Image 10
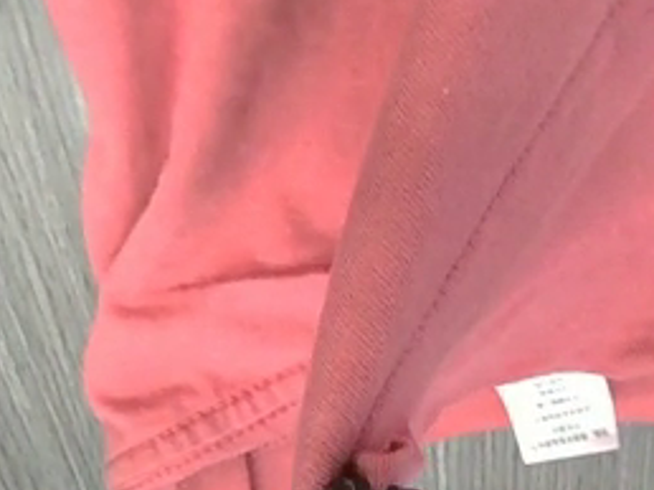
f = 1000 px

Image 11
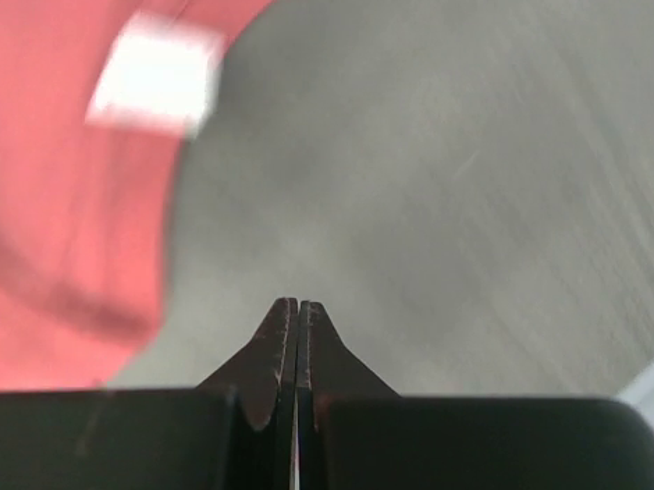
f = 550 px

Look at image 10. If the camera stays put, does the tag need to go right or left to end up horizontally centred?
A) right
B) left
B) left
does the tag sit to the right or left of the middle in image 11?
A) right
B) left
B) left
